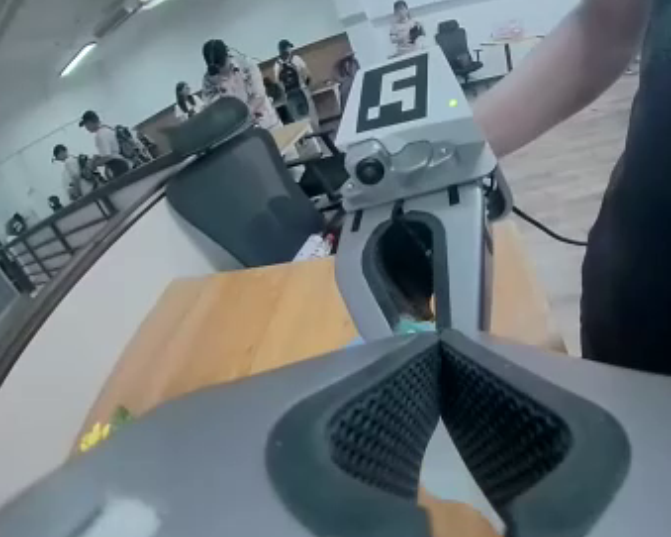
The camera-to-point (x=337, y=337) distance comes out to 561 millimetres.
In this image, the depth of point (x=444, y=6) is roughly 2887 millimetres.
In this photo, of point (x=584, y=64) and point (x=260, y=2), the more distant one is point (x=260, y=2).
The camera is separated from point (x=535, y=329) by 381 millimetres.
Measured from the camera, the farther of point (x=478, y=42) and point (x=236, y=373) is point (x=478, y=42).
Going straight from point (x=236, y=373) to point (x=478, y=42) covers 4660 millimetres.
